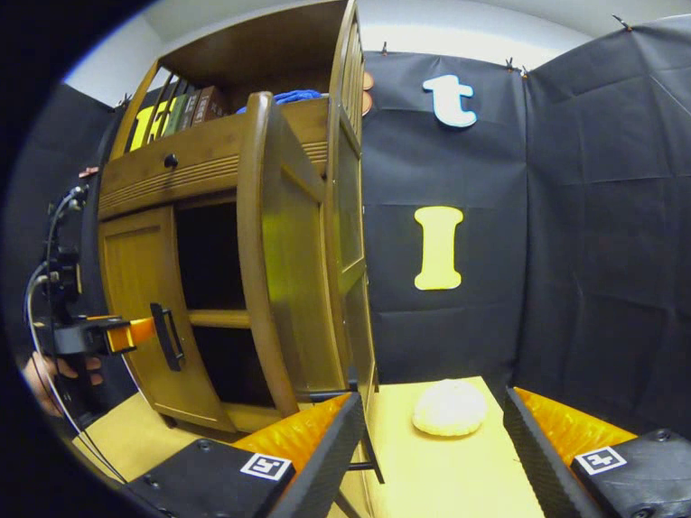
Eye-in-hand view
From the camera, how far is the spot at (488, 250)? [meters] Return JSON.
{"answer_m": 0.329}
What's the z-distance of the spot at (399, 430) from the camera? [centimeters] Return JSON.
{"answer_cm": 23.5}
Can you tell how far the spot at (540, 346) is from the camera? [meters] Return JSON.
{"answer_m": 0.294}
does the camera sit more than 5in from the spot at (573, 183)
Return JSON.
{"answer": true}
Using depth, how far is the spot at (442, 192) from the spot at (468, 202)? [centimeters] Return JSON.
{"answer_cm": 3.6}
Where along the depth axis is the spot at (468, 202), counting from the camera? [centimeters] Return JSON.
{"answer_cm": 32.3}
